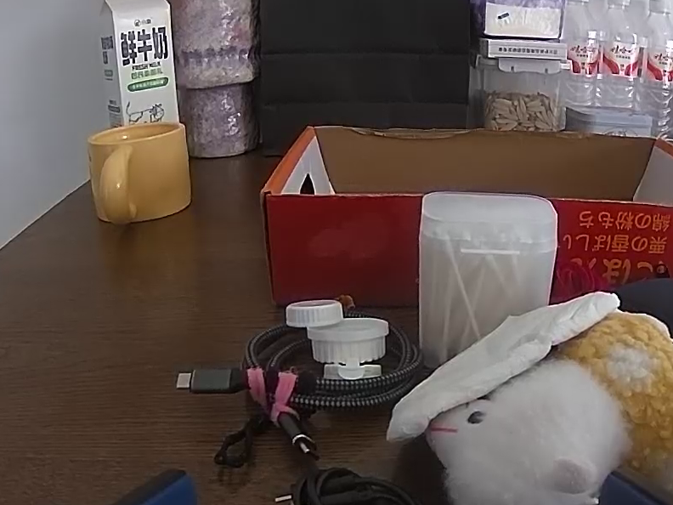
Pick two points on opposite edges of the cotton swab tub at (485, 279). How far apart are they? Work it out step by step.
Physical size ≈ 6.4 cm
Edge pixels: (418, 278), (551, 278)
Size in the image = 551 − 418 = 133 px
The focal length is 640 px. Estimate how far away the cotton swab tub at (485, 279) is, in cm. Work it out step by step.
Depth = focal length × physical size ÷ size in the image = 640 × 6.4 ÷ 133 = 30.8 cm
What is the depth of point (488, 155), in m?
0.563
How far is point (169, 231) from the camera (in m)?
0.515
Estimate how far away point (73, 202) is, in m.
0.606
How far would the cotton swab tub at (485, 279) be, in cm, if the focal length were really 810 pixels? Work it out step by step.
Depth = focal length × physical size ÷ size in the image = 810 × 6.4 ÷ 133 = 39.0 cm
